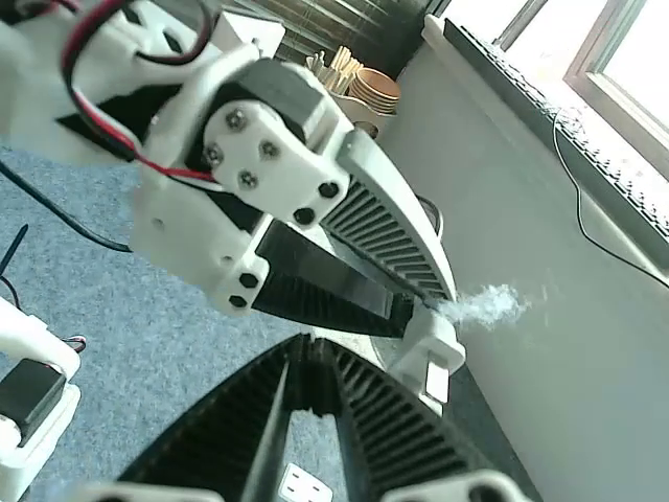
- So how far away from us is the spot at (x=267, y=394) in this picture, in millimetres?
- 104 millimetres from the camera.
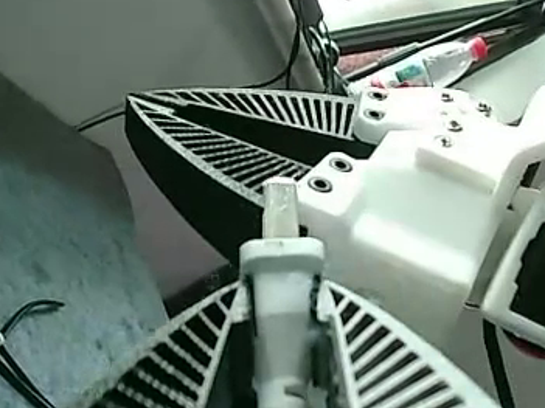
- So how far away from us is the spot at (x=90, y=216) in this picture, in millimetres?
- 689 millimetres from the camera.
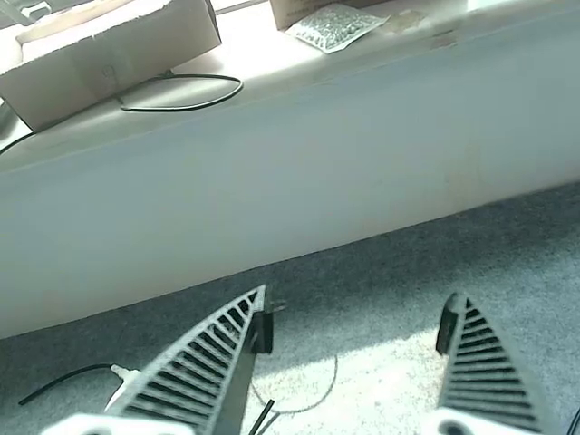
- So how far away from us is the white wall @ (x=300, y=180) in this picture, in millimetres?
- 441 millimetres from the camera.
